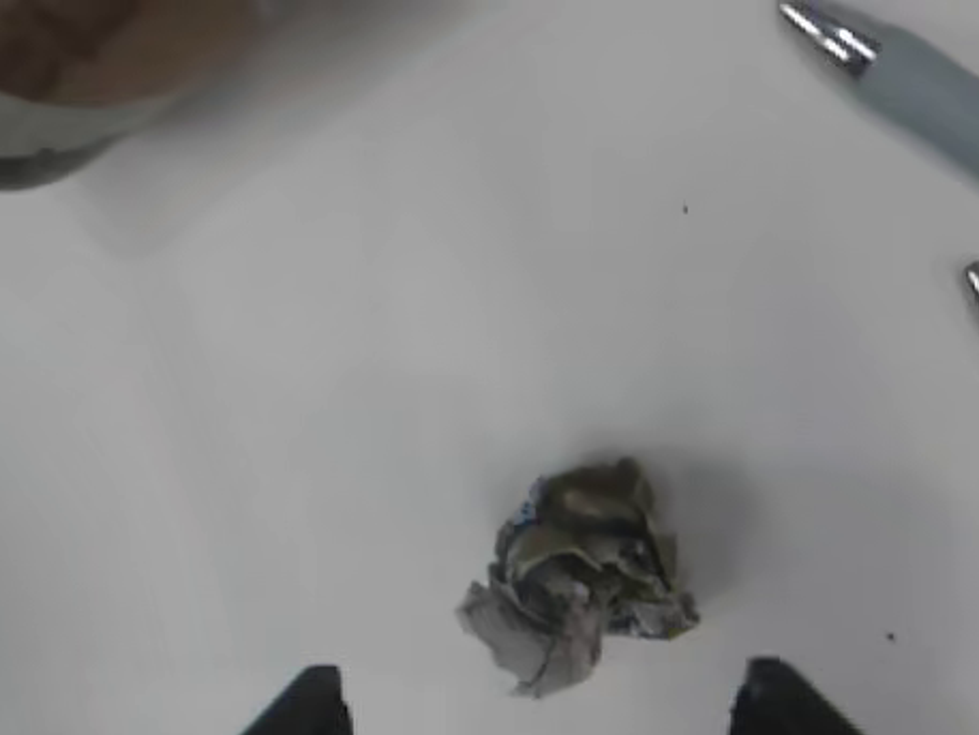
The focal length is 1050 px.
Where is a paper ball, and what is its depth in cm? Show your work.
Location: (581, 577)
Endpoints: (529, 496), (601, 651)
Apparent size = √((601 − 529)² + (651 − 496)²) = 171 px
Actual size ≈ 2.8 cm
Depth = focal length × actual size ÷ apparent size = 1050 × 2.8 ÷ 171 = 17.2 cm
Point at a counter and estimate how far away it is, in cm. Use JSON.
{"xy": [174, 427], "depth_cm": 19.3}
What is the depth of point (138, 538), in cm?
20.1
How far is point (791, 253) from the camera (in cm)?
16.8
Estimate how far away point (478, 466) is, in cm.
18.6
